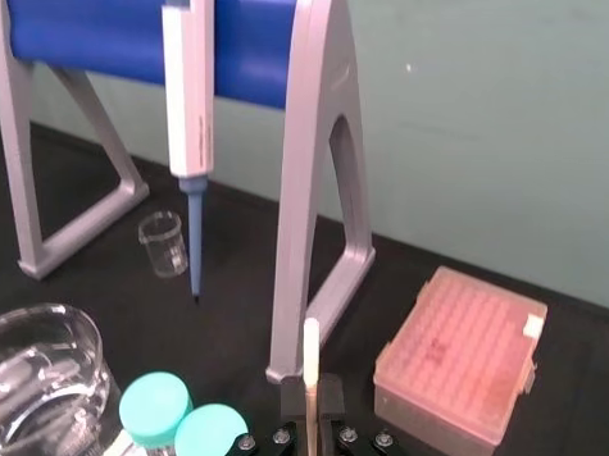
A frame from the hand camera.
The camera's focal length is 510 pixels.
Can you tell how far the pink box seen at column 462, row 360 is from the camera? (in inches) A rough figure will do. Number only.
13
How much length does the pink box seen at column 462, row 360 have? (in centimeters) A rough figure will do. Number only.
13
